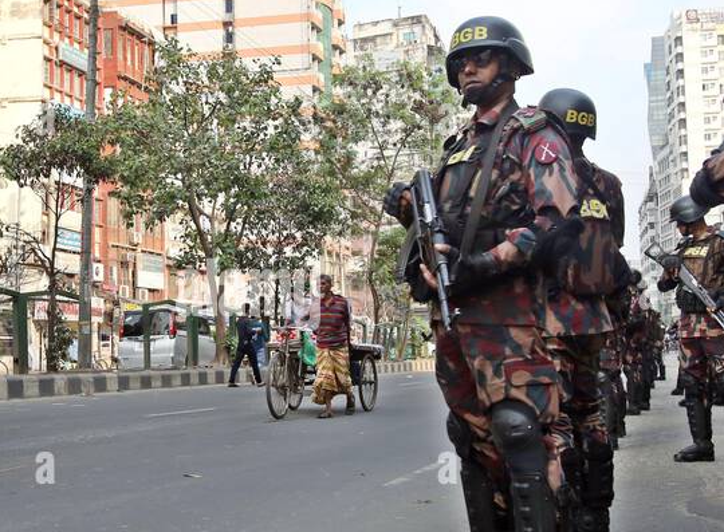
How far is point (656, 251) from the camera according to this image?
28.2 feet

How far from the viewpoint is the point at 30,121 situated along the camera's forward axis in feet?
156

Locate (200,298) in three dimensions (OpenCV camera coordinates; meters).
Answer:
(-8.72, 1.74, 64.58)

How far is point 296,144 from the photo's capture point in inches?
1450

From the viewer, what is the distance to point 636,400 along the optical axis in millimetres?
15313

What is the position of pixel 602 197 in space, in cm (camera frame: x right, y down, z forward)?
(117, -33, 613)

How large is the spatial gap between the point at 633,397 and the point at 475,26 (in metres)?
11.6

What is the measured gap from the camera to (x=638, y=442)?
37.3ft

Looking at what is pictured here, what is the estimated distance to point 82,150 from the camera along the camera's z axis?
94.2ft

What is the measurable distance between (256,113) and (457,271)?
32.1 meters

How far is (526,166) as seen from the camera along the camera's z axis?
4186 mm

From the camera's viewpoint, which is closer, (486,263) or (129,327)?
(486,263)

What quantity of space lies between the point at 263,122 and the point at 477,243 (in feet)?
106

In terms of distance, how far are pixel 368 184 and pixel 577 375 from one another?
131 feet

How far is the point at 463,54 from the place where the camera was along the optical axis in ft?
14.3

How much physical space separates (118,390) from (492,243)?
941 inches

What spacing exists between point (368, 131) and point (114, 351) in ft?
40.8

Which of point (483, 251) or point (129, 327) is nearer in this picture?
point (483, 251)

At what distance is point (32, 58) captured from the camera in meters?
48.8

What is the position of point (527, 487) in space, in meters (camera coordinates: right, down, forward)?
(0.53, 0.72, 3.96)
